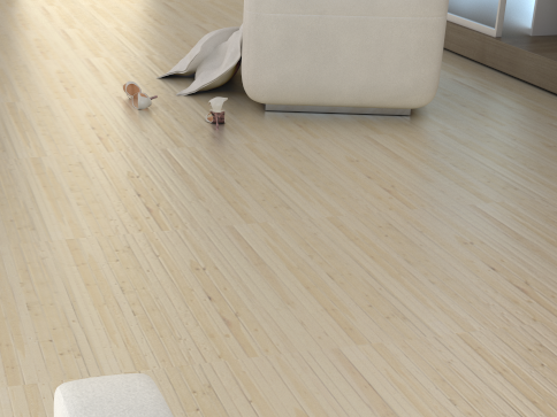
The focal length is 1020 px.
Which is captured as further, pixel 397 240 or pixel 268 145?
pixel 268 145

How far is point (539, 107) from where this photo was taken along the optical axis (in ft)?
16.7

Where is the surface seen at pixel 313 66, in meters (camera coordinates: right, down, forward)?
(0.15, -0.63, 4.65)

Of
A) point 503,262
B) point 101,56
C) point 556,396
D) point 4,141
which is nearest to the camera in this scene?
point 556,396

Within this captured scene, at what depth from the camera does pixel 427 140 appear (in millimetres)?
4474

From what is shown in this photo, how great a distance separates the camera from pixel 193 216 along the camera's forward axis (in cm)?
349

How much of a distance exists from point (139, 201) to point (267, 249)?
0.60 m

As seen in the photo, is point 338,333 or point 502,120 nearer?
point 338,333

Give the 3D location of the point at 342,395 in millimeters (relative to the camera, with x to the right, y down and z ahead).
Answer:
(151, 443, 2408)

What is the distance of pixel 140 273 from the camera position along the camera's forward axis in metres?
3.01

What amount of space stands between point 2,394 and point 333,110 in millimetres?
2815

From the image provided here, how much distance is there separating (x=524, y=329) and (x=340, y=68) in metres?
2.12

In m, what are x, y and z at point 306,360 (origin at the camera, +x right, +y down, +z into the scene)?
(0.07, 0.38, 2.56)

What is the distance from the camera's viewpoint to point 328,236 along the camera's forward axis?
11.1ft

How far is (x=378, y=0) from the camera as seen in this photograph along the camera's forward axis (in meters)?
4.55

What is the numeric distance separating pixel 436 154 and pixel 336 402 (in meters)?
2.09

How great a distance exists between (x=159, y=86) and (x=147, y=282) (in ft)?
7.91

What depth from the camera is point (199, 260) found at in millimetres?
3132

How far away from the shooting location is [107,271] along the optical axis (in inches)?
119

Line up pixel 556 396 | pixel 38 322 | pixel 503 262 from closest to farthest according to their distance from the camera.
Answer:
pixel 556 396
pixel 38 322
pixel 503 262

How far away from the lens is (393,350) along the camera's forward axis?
2637mm

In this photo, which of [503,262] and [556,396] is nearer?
[556,396]

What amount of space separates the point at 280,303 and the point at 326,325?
175 millimetres
